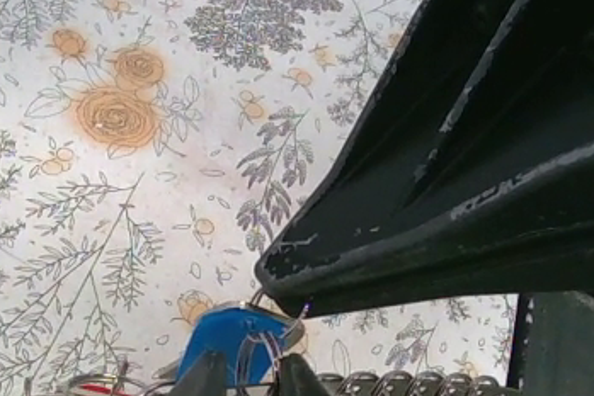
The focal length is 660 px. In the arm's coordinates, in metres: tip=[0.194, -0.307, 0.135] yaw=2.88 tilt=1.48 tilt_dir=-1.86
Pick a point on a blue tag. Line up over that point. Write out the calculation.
Blue tag: at (220, 330)
Where the gripper would land: (242, 371)
Gap right in the image ≈ -0.006 m
Gap up in the image ≈ 0.010 m
Image right, in the arm's axes = (cos(yaw), sin(yaw)) = (cos(2.88), sin(2.88)) = (-0.966, 0.259)
Image up, in the arm's axes = (-sin(yaw), cos(yaw)) = (-0.259, -0.966)
Move = gap right * image right + gap up * image up = -0.006 * (-0.966, 0.259) + 0.010 * (-0.259, -0.966) = (0.003, -0.011) m
Goal = tip + move = (0.194, -0.307) + (0.003, -0.011) = (0.197, -0.318) m
Length of the move = sqrt(0.003^2 + (-0.011)^2) = 0.011 m
Lined up before the move (within 0.02 m)? 0.011 < 0.02, so yes
